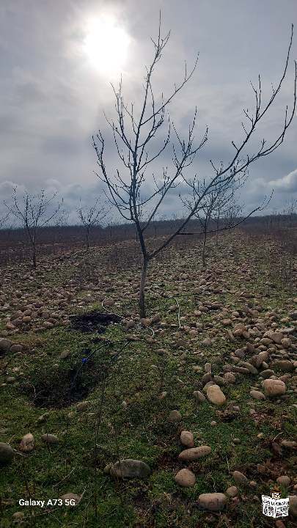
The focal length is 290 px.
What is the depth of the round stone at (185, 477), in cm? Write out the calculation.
Opposite edges: (174, 477), (195, 477)
True size ≈ 20.1 cm
Size in pixels = 195 - 174 = 21 px
Depth = focal length * true size / size in pixels = 290 * 20.1 / 21 = 277.6 cm
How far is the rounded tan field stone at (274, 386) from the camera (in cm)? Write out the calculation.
Opposite edges: (262, 387), (286, 387)
True size ≈ 33.1 cm
Size in pixels = 286 - 262 = 24 px
Depth = focal length * true size / size in pixels = 290 * 33.1 / 24 = 400.0 cm
